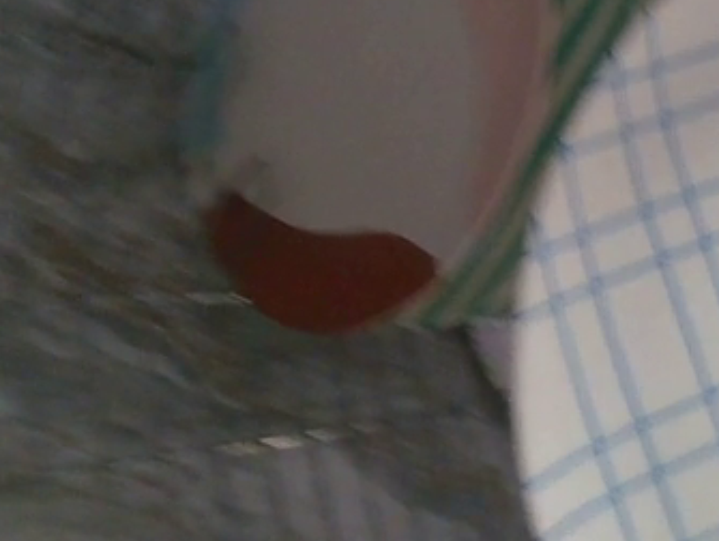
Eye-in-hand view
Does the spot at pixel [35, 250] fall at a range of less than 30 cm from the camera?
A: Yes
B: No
B: No
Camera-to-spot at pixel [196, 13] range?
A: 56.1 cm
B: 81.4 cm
A: 56.1 cm
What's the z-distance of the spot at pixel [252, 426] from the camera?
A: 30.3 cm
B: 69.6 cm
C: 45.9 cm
C: 45.9 cm
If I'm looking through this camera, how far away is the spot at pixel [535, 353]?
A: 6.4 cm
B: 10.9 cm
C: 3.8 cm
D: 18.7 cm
D: 18.7 cm
